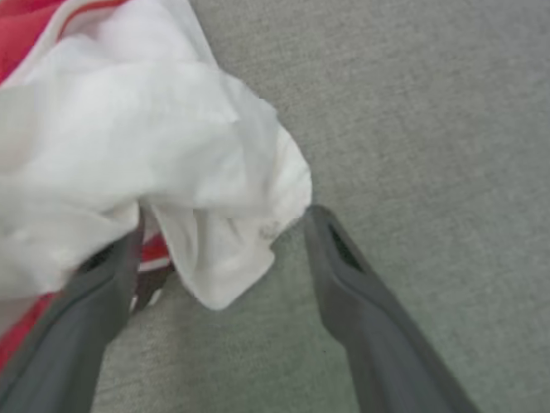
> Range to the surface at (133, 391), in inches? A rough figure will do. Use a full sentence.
In camera coordinates, the surface at (133, 391) has a depth of 5in.
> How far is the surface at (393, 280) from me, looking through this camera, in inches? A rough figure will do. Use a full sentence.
Seen from the camera, the surface at (393, 280) lies at a depth of 5in.
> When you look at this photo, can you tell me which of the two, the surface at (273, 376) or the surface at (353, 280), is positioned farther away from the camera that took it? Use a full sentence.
Measured from the camera, the farther of the surface at (273, 376) and the surface at (353, 280) is the surface at (273, 376).
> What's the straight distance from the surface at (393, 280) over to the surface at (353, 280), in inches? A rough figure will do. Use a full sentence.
The surface at (353, 280) lies at a distance from the surface at (393, 280) of about 2in.
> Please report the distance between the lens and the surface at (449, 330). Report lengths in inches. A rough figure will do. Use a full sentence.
The range from the camera to the surface at (449, 330) is 5in.
